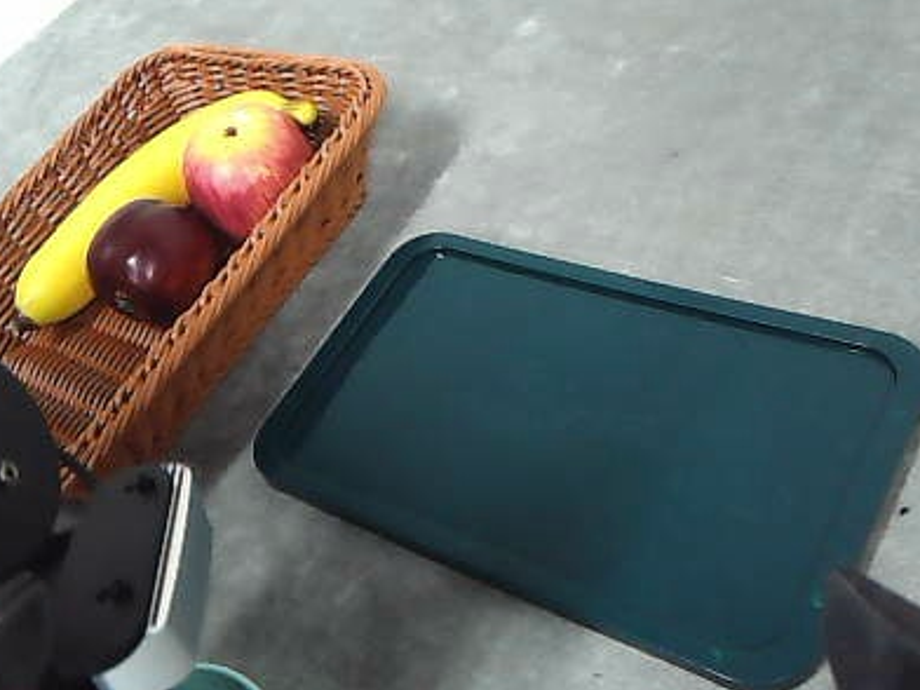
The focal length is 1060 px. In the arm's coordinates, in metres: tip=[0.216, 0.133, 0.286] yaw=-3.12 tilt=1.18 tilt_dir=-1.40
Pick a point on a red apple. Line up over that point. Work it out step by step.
Red apple: pixel (245, 156)
Spot straight below the gripper: below the picture
Error right in the picture ≈ -0.158 m
Error up in the picture ≈ 0.383 m
Picture right, in the arm's axes = (cos(yaw), sin(yaw)) = (cos(-3.12), sin(-3.12)) = (-1.000, -0.022)
Picture up, in the arm's axes = (-sin(yaw), cos(yaw)) = (0.022, -1.000)
Move = error right × picture right + error up × picture up = -0.158 × (-1.000, -0.022) + 0.383 × (0.022, -1.000) = (0.166, -0.380) m
Goal = tip + move = (0.216, 0.133) + (0.166, -0.380) = (0.382, -0.247) m
Length of the move = √(0.166² + (-0.380)²) = 0.415 m
Lined up already (within 0.02 m)? 0.415 ≥ 0.02, so no
